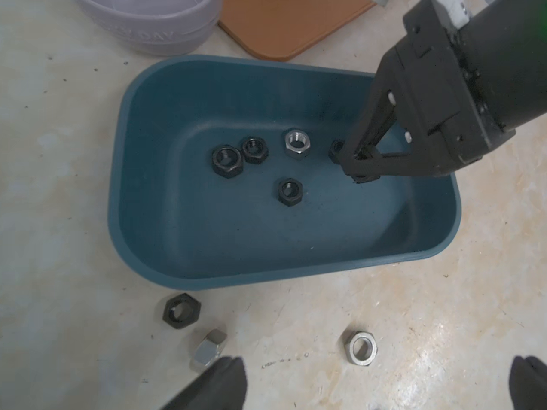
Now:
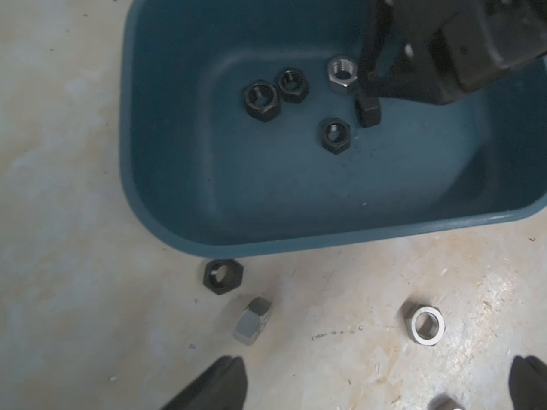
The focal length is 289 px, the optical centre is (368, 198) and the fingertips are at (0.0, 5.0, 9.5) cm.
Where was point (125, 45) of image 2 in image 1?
[121, 116]
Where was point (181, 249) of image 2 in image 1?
[154, 281]
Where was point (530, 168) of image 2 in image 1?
[438, 218]
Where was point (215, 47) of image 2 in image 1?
[191, 117]
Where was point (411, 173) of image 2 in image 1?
[351, 223]
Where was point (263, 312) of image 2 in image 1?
[219, 342]
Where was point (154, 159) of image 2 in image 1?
[133, 207]
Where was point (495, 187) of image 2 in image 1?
[416, 234]
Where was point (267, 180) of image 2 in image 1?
[227, 227]
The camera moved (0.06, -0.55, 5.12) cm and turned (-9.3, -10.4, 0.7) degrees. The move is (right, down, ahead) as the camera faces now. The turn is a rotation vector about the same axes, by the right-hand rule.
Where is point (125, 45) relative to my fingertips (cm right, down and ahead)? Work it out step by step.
Same point in image 1: (121, 116)
Lens distortion: small
With the camera's turn undone = (121, 116) rotated by (9.3, 10.4, -0.7) degrees = (189, 79)
Shift in x = 189 - 125 = 64 px
Pixels from centre = 189 - 368 = -179 px
Depth = (focal length * move right - pixels from centre * move ahead) / shift = (289 * 0.06 - (-179) * 5.12) / 64 = (17.34 - (-916.48)) / 64 = 933.82 / 64 = 14.6 cm
Right of the camera: about -12.3 cm
Down from the camera: about -7.3 cm
From the fingertips = (right, down, depth) - fingertips = (-12.3, -7.3, 14.6) - (0.0, 5.0, 9.5) = (-12.3, -12.3, 5.1) cm
Would the fingertips close on that exact spot? no
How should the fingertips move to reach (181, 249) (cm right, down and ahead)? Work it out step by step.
Same point in image 1: (154, 281)
Lens distortion: small
With the camera's turn undone = (154, 281) rotated by (9.3, 10.4, -0.7) degrees = (232, 228)
Shift in x = 232 - 181 = 51 px
Pixels from centre = 232 - 368 = -136 px
Depth = (focal length * move right - pixels from centre * move ahead) / shift = (289 * 0.06 - (-136) * 5.12) / 51 = (17.34 - (-696.32)) / 51 = 713.66 / 51 = 14.0 cm
Right of the camera: about -9.1 cm
Down from the camera: about 2.3 cm
From the fingertips = (right, down, depth) - fingertips = (-9.1, 2.3, 14.0) - (0.0, 5.0, 9.5) = (-9.1, -2.7, 4.5) cm
Would the fingertips close on that exact spot? no
